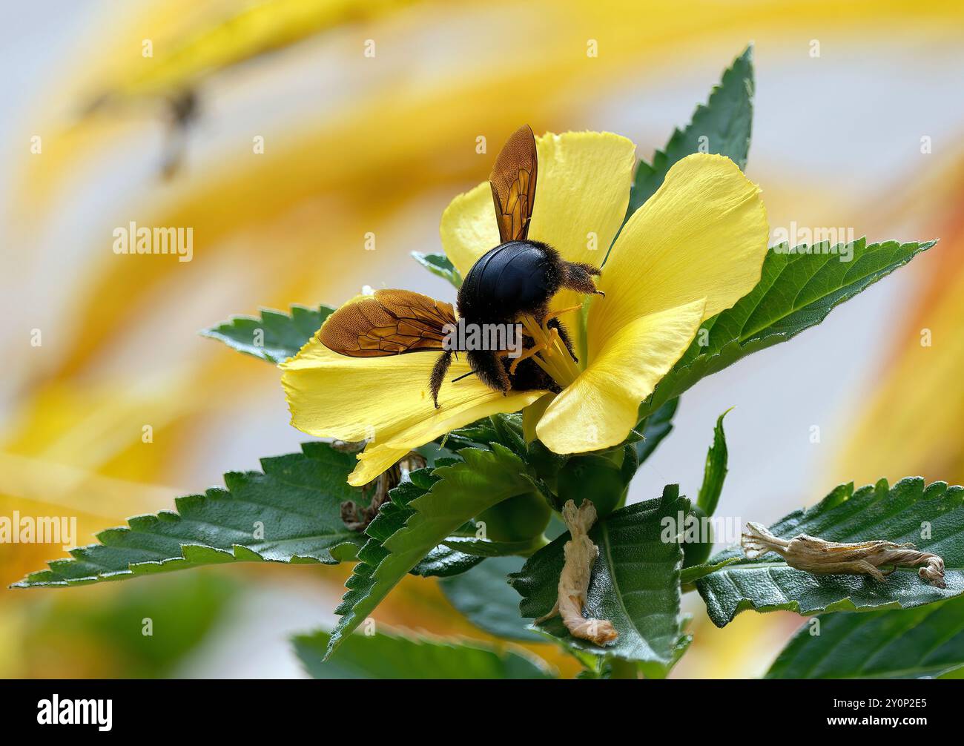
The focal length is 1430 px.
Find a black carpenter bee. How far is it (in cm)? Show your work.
Location: (478, 295)
Opposite edges: (355, 357), (542, 243)
Apparent size = √((542 − 355)² + (357 − 243)²) = 219 px
Physical size ≈ 2.3 cm
Depth = focal length × physical size ÷ apparent size = 1430 × 2.3 ÷ 219 = 15.0 cm
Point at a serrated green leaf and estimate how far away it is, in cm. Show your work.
Location: (228, 523)
Opposite edges: (15, 584), (359, 492)
Apparent size = √((359 − 15)² + (584 − 492)²) = 356 px
Physical size ≈ 3.9 cm
Depth = focal length × physical size ÷ apparent size = 1430 × 3.9 ÷ 356 = 15.7 cm
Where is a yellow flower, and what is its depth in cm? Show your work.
Location: (612, 333)
Opposite edges: (308, 433), (758, 190)
Apparent size = √((758 − 308)² + (433 − 190)²) = 511 px
Physical size ≈ 5.4 cm
Depth = focal length × physical size ÷ apparent size = 1430 × 5.4 ÷ 511 = 15.1 cm
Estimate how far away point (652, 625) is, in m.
0.133
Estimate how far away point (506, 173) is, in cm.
15.6
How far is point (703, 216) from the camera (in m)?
0.146
